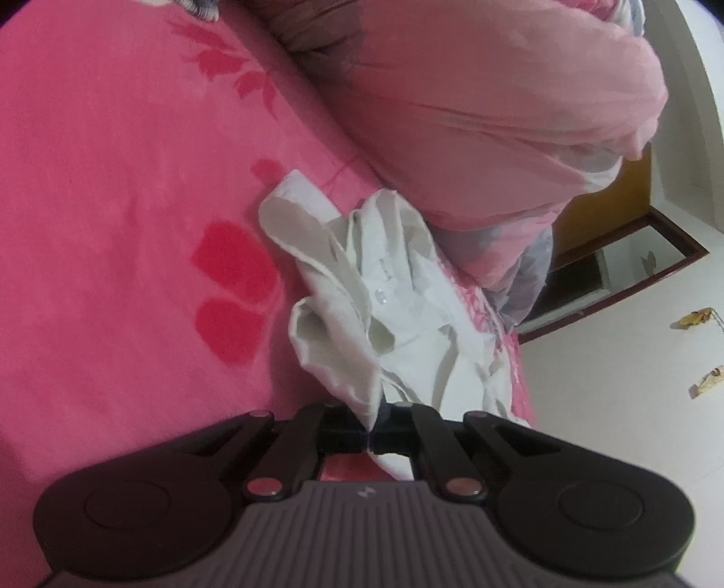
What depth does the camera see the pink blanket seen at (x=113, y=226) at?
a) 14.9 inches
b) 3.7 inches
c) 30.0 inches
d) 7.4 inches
b) 3.7 inches
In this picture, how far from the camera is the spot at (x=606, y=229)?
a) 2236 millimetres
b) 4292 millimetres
a) 2236 millimetres
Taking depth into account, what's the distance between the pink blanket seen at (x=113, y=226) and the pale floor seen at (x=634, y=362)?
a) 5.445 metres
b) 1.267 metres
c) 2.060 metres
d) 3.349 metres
c) 2.060 metres
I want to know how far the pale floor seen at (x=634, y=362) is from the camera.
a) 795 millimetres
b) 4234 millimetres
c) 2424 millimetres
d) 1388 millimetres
d) 1388 millimetres
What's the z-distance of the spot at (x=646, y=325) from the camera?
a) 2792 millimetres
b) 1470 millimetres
b) 1470 millimetres
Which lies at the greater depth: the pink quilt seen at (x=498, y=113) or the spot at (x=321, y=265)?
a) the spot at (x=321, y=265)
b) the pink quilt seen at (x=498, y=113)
b) the pink quilt seen at (x=498, y=113)
